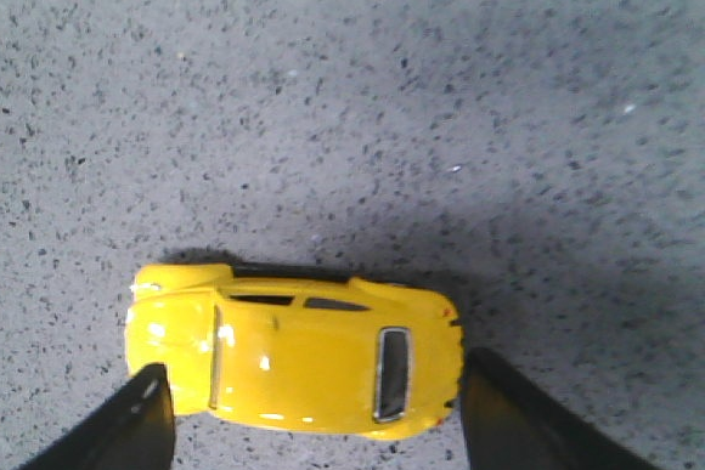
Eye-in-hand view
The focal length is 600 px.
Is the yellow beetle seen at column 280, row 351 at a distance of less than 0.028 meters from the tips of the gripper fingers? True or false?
False
